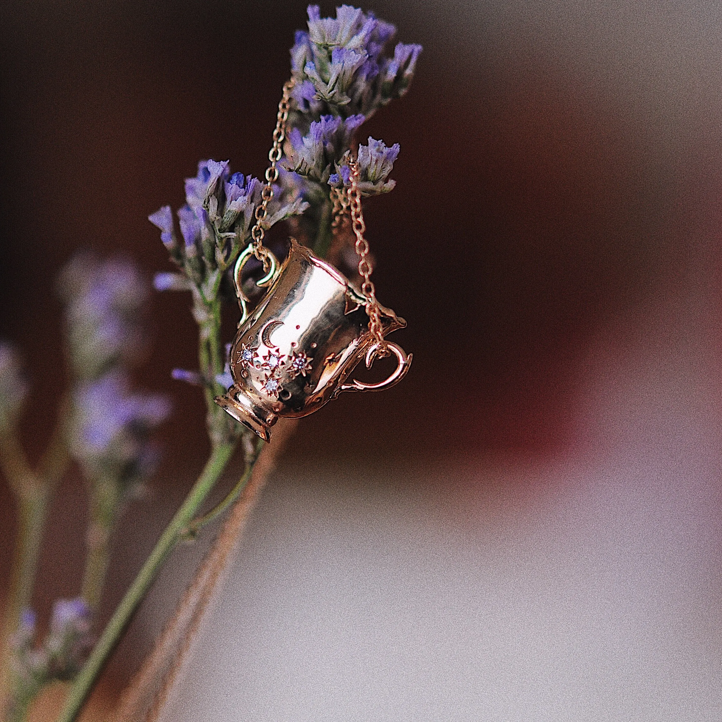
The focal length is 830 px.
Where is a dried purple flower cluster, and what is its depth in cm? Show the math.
Pixel: (105, 370)
Opposite edges: (92, 254), (123, 494)
Span in the image = √((123 − 92)² + (494 − 254)²) = 242 px
Real span ≈ 2.4 cm
Distance = focal length × real span / span in the image = 830 × 2.4 / 242 = 8.2 cm
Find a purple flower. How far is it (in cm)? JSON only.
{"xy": [217, 223], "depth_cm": 5.2}
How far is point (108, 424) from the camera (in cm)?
7.1
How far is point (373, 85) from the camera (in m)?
0.054
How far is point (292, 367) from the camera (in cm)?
5.1
